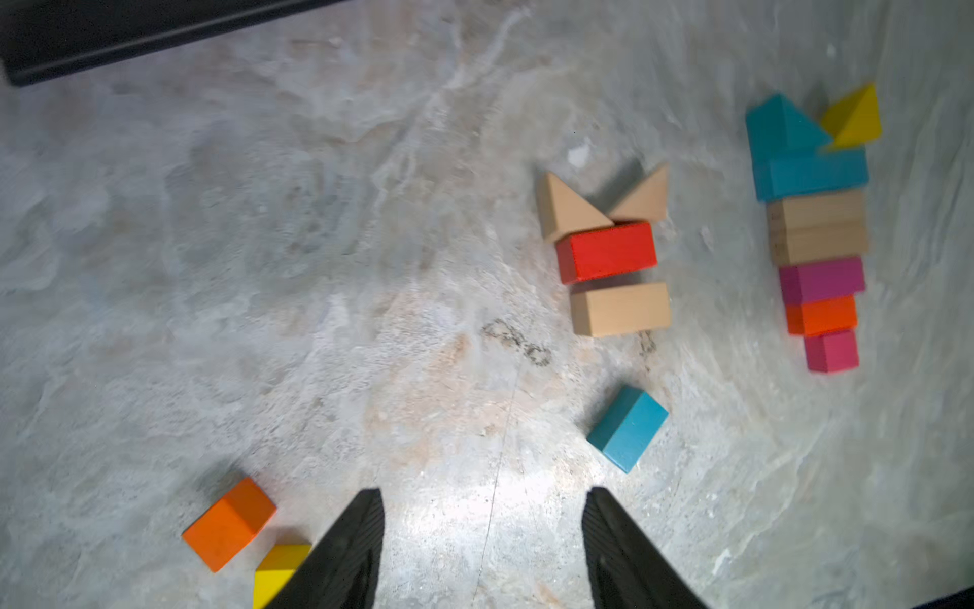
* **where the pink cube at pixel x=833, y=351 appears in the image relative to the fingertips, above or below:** Above.
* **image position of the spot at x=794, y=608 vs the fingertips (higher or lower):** Lower.
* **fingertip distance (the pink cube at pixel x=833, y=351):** 13 inches.
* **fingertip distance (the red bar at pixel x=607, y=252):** 7 inches.
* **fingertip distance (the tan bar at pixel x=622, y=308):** 7 inches.
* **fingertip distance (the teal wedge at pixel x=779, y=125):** 13 inches.
